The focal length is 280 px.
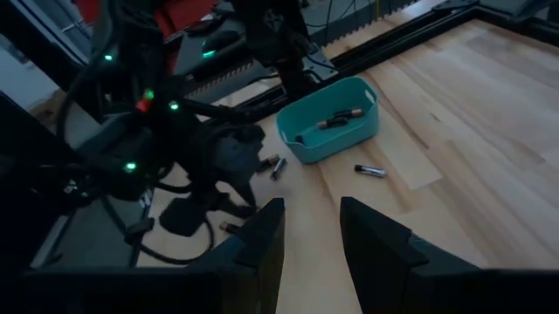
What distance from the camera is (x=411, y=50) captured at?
55.6cm

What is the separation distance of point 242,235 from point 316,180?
0.355m

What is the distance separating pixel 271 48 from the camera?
1.559 ft

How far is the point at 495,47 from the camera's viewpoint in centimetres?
46.2

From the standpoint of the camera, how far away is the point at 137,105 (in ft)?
0.885

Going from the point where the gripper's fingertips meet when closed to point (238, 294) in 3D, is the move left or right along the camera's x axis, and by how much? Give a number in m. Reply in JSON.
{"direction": "left", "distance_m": 0.018}

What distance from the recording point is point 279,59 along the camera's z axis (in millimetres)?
507

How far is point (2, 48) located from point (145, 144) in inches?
187.08

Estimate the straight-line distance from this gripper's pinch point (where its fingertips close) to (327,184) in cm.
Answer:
30.6

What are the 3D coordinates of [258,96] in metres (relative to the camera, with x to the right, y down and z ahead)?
(-0.054, -0.141, 0.639)

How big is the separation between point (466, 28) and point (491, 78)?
173mm

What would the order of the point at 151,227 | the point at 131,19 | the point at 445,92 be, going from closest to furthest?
the point at 131,19, the point at 445,92, the point at 151,227

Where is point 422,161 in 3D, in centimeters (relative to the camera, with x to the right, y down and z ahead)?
(18.4, 0.3, 37.1)

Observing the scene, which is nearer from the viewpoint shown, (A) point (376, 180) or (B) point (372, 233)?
(B) point (372, 233)

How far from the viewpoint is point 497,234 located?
10.92 inches

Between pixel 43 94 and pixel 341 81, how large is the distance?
15.505 ft

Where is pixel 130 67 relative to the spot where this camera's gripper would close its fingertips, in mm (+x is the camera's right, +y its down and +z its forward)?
(-153, -105, 155)

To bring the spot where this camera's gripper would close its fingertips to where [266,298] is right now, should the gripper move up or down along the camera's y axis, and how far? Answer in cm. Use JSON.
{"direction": "down", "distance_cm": 1.7}

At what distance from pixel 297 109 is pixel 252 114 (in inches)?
5.65

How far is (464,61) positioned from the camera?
47.1cm

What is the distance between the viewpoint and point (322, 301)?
30.1 cm

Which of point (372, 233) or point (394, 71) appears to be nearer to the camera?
point (372, 233)

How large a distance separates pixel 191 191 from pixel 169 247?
151 mm

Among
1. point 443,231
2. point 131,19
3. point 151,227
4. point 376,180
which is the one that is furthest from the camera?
point 151,227

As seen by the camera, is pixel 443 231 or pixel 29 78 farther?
pixel 29 78

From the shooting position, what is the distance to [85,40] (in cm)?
237.2

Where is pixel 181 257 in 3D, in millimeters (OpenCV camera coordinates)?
(-152, 149, 427)
